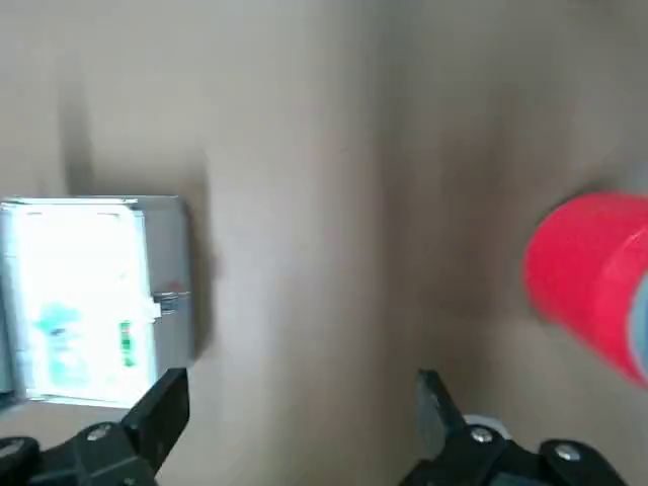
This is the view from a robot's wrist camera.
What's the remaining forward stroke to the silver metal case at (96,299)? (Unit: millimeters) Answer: 315 millimeters
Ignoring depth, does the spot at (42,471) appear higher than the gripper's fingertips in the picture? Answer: no
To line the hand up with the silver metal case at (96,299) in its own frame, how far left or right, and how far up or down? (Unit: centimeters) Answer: 27.9 centimeters to the left and 5.2 centimeters down
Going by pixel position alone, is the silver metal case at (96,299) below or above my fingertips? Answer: above
